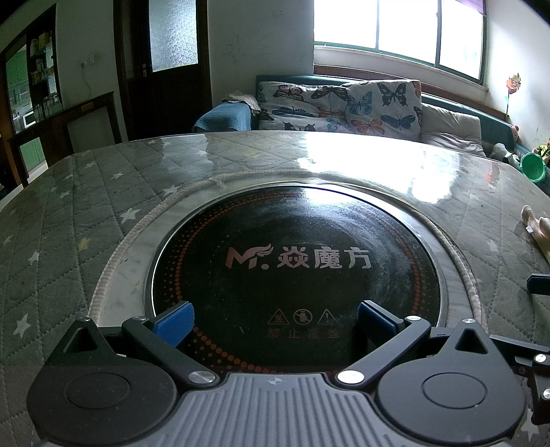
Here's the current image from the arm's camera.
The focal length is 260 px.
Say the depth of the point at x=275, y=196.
27.1 cm.
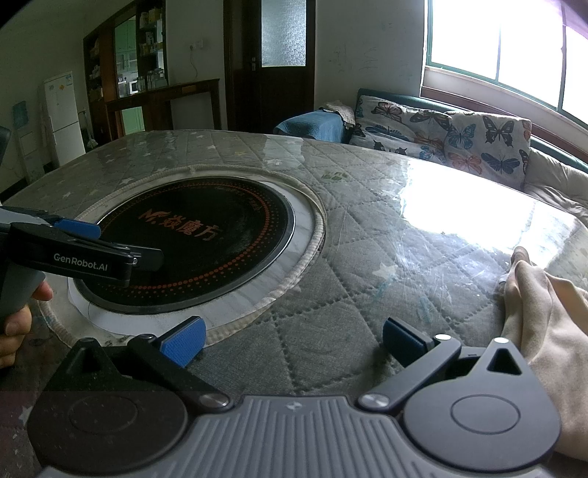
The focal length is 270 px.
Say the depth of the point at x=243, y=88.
221.5 cm.
